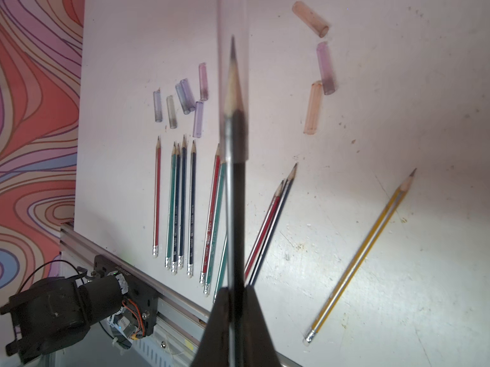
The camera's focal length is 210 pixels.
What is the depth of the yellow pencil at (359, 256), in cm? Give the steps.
True span ≈ 18.9 cm
Edge pixels: (305, 341), (416, 168)
Apparent span = sqrt((416 - 305)^2 + (341 - 168)^2) = 206 px
Depth = focal length * true span / apparent span = 210 * 18.9 / 206 = 19.3 cm
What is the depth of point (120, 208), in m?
0.41
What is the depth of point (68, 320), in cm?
30.2
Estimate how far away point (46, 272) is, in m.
0.55
